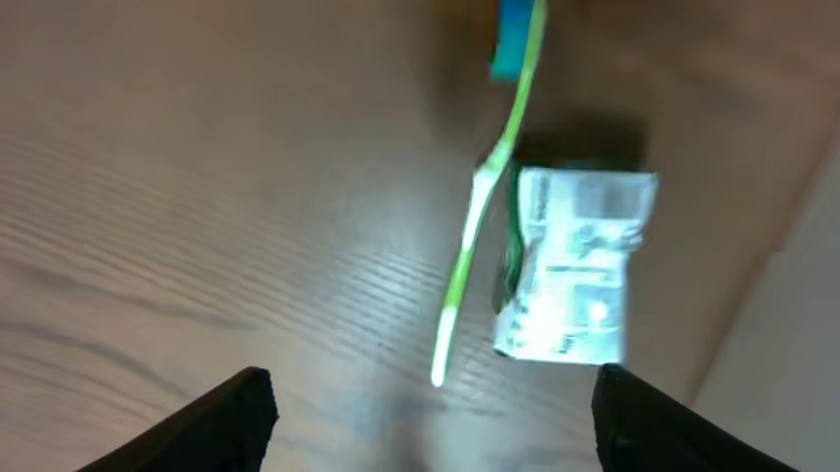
Query: How far left/right must the TCP travel to sit in line with the green toothbrush at (486, 177) (centimetres)?
Result: right by 2.9 centimeters
Query: In the end effector frame, what up/down move lines me up with the green toothbrush at (486, 177) (centimetres)?
Result: up by 1.2 centimeters
Query: I need the approach-axis distance from the fingertips to the green toothbrush at (486, 177). (Unit: centimetres)
Result: 11.4 centimeters
